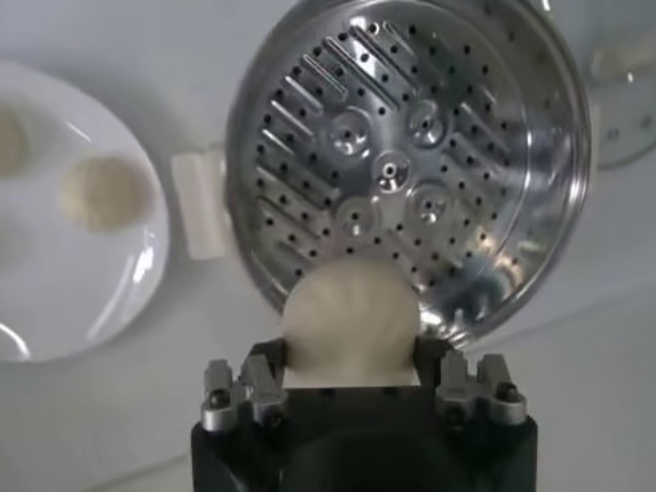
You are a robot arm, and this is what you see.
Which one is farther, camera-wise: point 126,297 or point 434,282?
point 126,297
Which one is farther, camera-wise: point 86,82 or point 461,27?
point 86,82
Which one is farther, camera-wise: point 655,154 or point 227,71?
point 655,154
